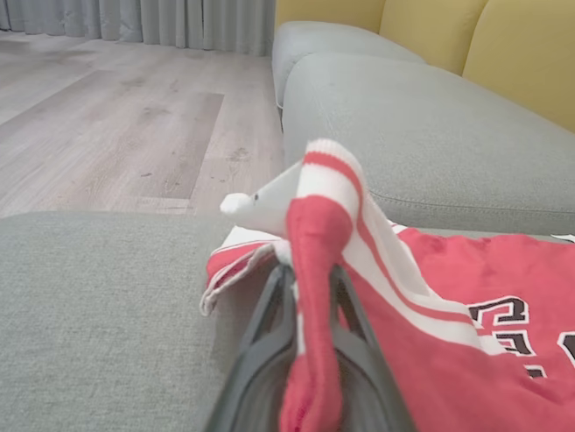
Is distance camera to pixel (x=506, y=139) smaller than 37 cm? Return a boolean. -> false
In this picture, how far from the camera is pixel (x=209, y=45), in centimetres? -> approximately 341.5 cm
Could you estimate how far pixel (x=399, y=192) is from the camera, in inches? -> approximately 21.0 in
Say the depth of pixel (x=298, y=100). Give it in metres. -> approximately 1.093 m
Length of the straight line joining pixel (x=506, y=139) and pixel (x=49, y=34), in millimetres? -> approximately 3585 mm
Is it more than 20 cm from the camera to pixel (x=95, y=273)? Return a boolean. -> true
